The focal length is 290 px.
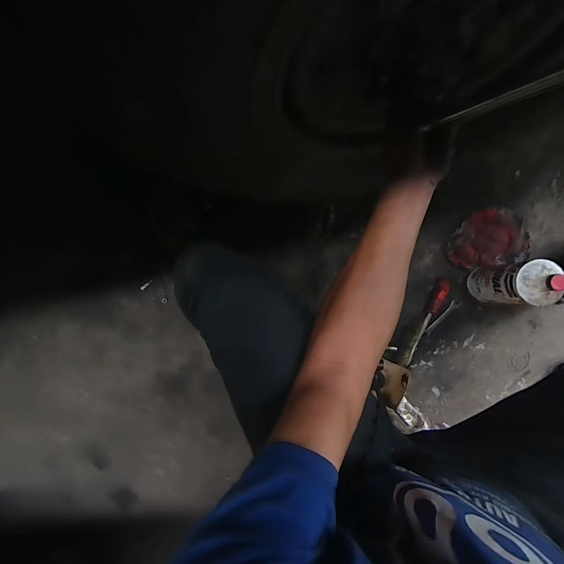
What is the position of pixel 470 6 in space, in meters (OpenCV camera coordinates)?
(0.181, -0.265, 0.276)

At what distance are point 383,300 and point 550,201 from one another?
2.262 feet

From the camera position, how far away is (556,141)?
0.682m

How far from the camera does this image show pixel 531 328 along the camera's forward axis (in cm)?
69.2

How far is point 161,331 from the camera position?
2.542 ft

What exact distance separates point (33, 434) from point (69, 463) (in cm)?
14.8

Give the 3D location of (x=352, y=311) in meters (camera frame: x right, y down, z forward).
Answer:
(0.078, 0.032, 0.316)

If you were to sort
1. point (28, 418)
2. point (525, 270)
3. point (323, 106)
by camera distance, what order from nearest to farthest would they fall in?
1. point (323, 106)
2. point (525, 270)
3. point (28, 418)

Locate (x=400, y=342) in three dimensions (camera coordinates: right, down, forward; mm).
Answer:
(293, 150, 707)

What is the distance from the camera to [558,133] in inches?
26.64

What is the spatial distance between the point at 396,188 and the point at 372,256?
0.292 feet

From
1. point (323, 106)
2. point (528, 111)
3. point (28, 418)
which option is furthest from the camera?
point (28, 418)

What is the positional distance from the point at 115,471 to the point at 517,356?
1076mm

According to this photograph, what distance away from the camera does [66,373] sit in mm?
772

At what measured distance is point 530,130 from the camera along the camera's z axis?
0.674m

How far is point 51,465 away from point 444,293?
3.540 ft

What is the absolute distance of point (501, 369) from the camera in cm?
70.0

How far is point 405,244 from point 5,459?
111.5 cm

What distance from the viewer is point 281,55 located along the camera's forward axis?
0.270 m

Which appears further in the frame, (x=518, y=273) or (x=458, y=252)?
(x=458, y=252)

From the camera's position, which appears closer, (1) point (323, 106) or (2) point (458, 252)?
(1) point (323, 106)

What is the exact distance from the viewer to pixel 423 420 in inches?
27.54
